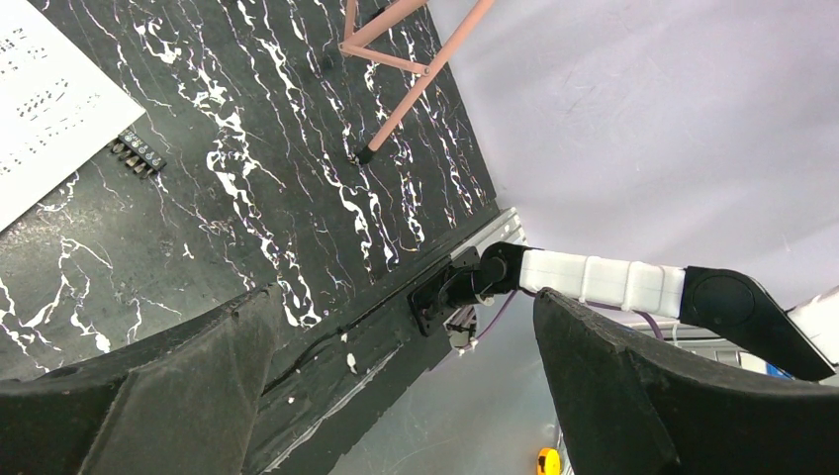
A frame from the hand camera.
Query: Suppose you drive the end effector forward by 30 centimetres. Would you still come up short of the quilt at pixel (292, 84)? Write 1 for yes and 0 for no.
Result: not in this picture
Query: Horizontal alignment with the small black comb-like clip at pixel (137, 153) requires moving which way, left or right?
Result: left
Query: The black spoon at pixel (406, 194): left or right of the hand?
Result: not in this picture
